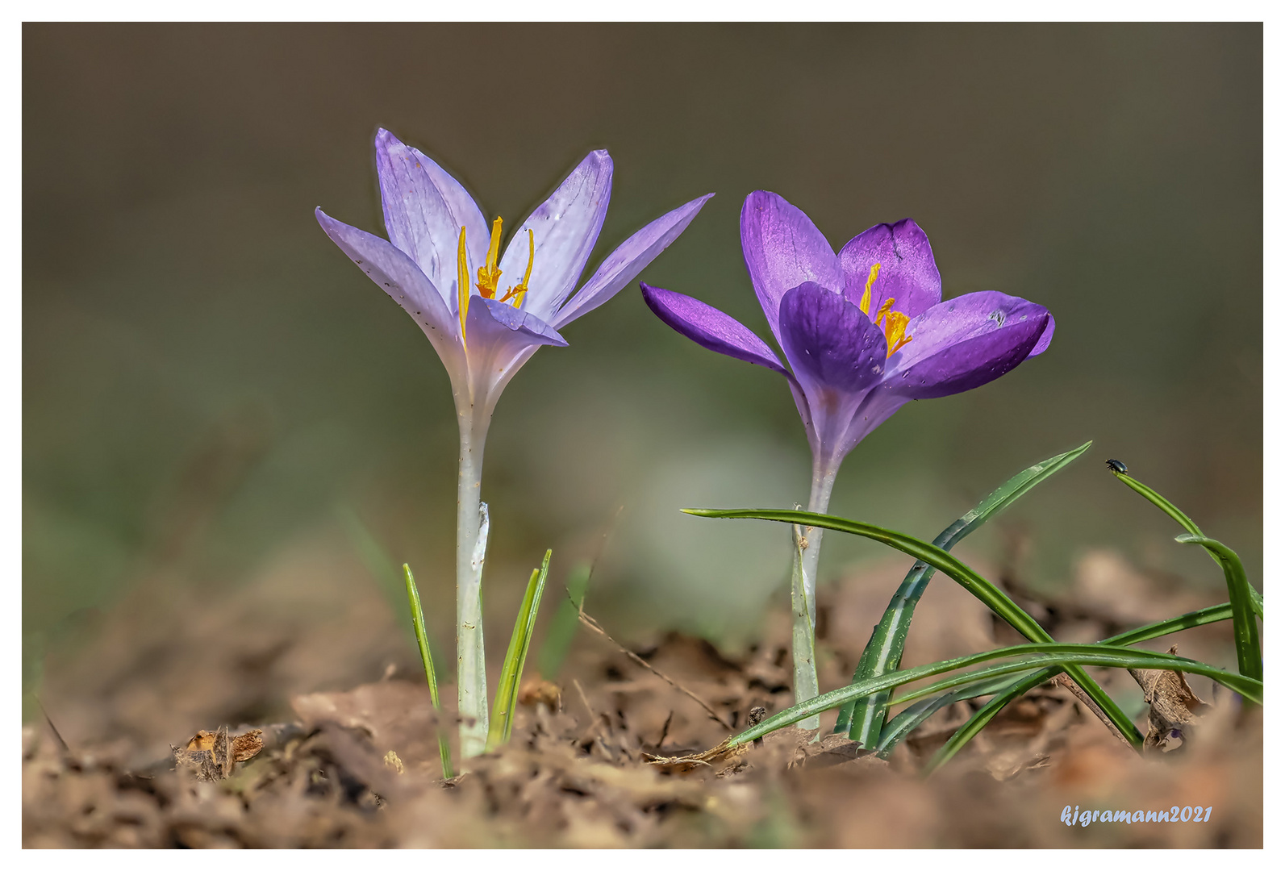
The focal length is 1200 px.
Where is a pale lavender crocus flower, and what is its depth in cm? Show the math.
Position in the image: (491, 320)
Edge pixels: (465, 752), (496, 218)
Size in pixels = sqrt((496 - 465)**2 + (752 - 218)**2) = 535 px
Physical size ~ 8.4 cm
Depth = focal length * physical size / size in pixels = 1200 * 8.4 / 535 = 18.8 cm
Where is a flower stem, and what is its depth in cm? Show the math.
Position in the image: (470, 585)
Edge pixels: (470, 407), (470, 754)
Size in pixels = 754 - 407 = 347 px
Physical size ~ 5.4 cm
Depth = focal length * physical size / size in pixels = 1200 * 5.4 / 347 = 18.7 cm
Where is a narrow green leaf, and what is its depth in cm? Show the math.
Position in the image: (992, 671)
Edge pixels: (730, 744), (1258, 682)
Size in pixels = sqrt((1258 - 730)**2 + (744 - 682)**2) = 532 px
Physical size ~ 7.4 cm
Depth = focal length * physical size / size in pixels = 1200 * 7.4 / 532 = 16.7 cm
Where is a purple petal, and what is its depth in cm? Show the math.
Position in the image: (428, 214)
Edge pixels: (381, 129), (456, 310)
Size in pixels = sqrt((456 - 381)**2 + (310 - 129)**2) = 196 px
Physical size ~ 3.2 cm
Depth = focal length * physical size / size in pixels = 1200 * 3.2 / 196 = 19.6 cm
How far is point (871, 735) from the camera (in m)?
0.18
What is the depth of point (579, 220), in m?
0.20
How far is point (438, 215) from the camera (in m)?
0.20
